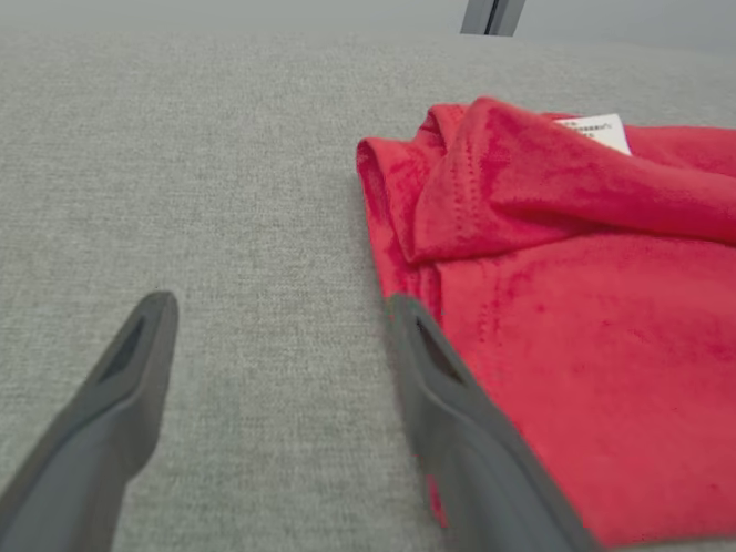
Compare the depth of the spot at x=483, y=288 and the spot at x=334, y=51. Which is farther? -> The spot at x=334, y=51
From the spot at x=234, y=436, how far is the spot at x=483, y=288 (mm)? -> 78 mm
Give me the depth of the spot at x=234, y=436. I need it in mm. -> 125 mm
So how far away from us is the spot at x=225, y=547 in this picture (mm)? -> 109 mm
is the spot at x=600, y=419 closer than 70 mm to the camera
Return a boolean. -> False
